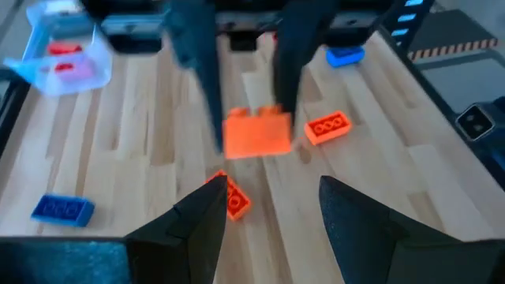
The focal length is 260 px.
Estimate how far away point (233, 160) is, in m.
0.39
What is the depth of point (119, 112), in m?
0.45
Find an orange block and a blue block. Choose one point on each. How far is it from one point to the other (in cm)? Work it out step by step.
Orange block: pixel (330, 126), depth ≈ 39.8 cm
Blue block: pixel (60, 210), depth ≈ 33.3 cm
Offset in the image plane ≈ 39.1 cm
Depth offset = 39.8 - 33.3 = 6.5 cm
Total distance = sqrt(offset in the image plane^2 + depth offset^2) = sqrt(39.1^2 + 6.5^2) = 39.6 cm
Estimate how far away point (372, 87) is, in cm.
46.8
